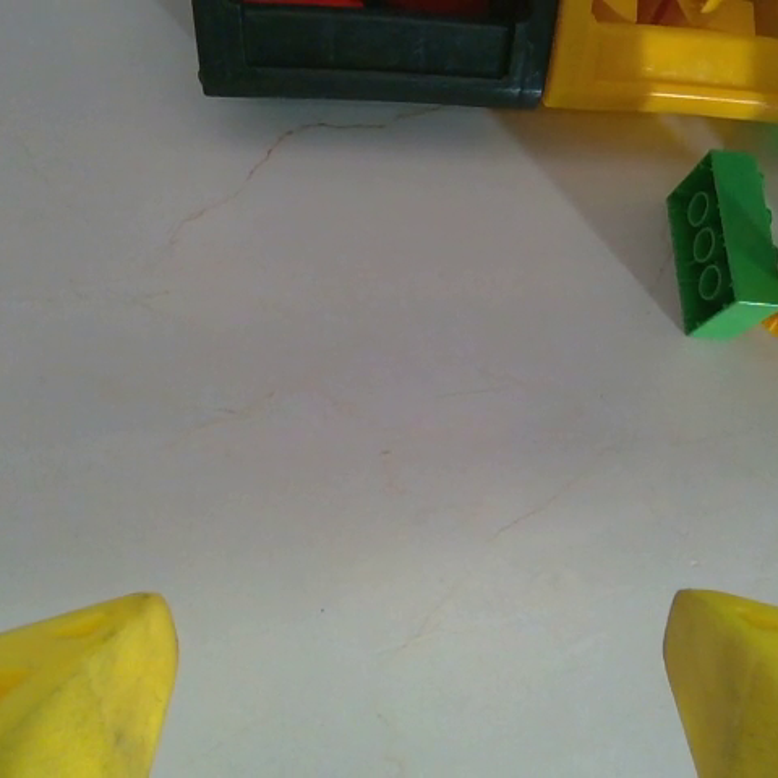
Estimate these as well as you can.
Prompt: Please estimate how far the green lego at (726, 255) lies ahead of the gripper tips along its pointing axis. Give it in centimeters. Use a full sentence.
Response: Along where the gripper points, the separation between its tips and the green lego at (726, 255) is 15.4 centimeters.

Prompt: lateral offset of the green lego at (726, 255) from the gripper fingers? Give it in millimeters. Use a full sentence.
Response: Taken left-right from the claw, the green lego at (726, 255) is located 110 millimeters to the right.

